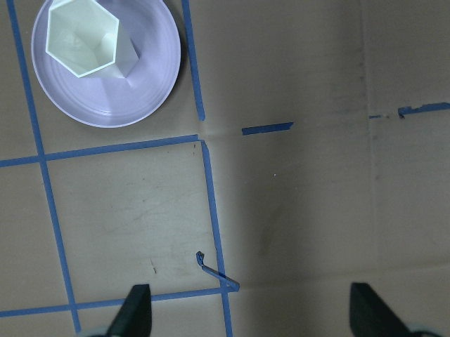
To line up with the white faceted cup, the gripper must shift left.
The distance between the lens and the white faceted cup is 44 centimeters.
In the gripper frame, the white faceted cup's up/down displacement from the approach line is 20 centimeters up.
